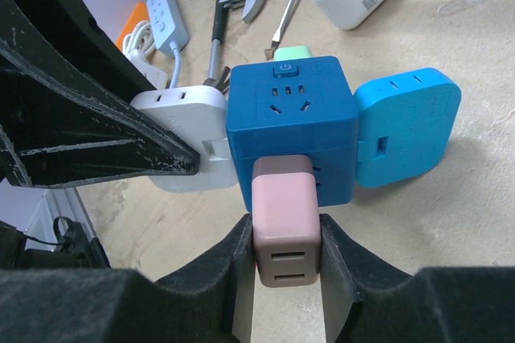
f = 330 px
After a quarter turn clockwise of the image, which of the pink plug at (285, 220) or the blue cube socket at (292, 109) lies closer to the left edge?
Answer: the pink plug
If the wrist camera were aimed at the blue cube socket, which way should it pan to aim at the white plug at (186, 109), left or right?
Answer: left
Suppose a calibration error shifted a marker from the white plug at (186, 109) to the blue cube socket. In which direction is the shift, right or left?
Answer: right
